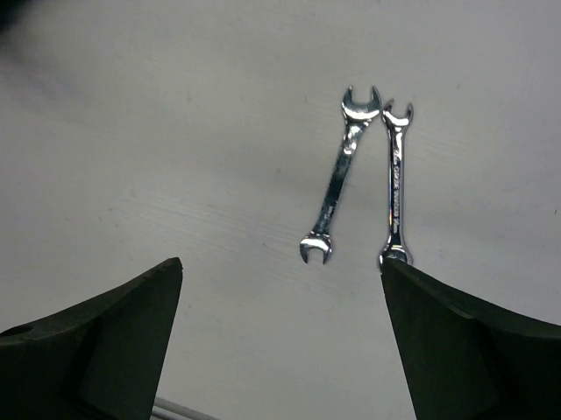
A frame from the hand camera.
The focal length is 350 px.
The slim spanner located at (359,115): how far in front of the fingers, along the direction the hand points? Roughly 0.169 m
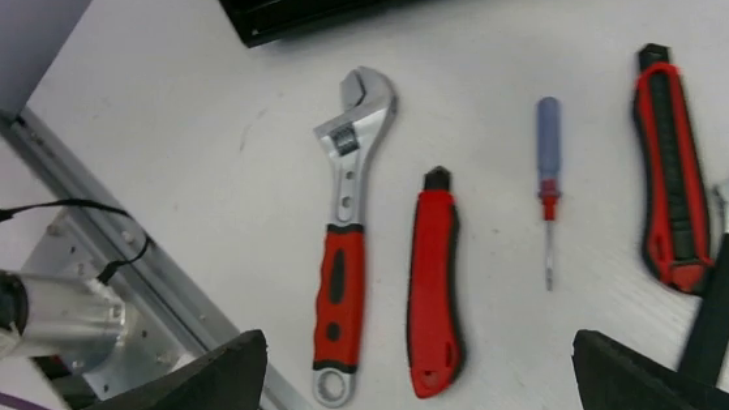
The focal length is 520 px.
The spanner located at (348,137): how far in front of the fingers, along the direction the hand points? Roughly 0.249 m
